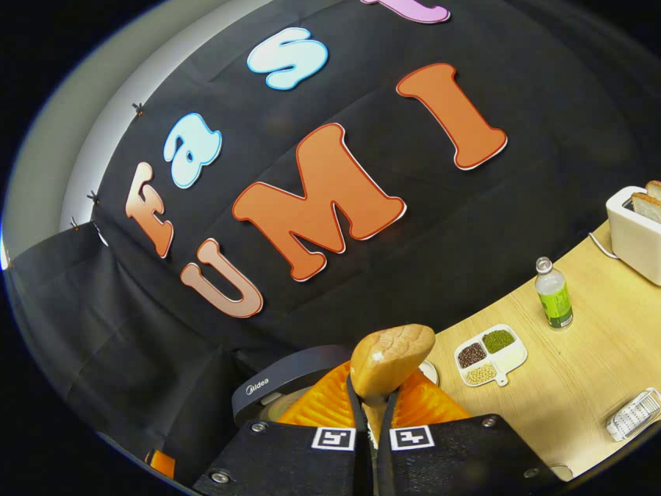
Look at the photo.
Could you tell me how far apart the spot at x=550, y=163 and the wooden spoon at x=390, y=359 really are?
roughly 70.7cm
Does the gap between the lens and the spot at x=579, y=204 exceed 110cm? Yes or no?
No
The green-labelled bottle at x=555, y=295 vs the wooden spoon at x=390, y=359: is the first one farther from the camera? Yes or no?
Yes
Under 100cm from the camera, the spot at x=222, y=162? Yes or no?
Yes
